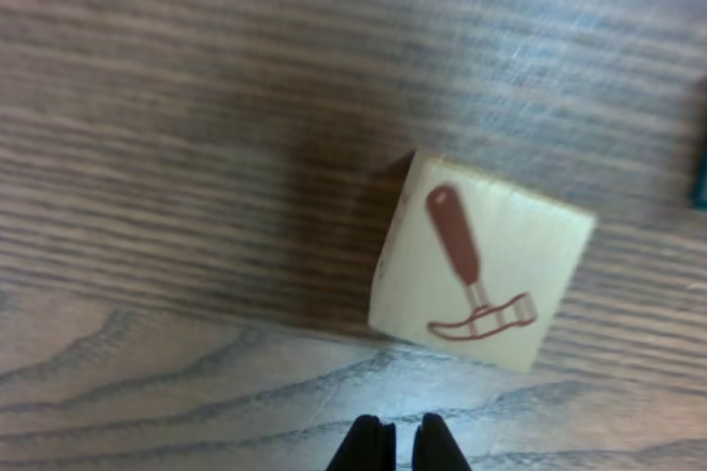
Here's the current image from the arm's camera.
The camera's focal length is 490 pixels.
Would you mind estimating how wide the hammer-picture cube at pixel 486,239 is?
It's about 33 millimeters across.
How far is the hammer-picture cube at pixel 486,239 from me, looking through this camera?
Roughly 85 millimeters from the viewpoint.
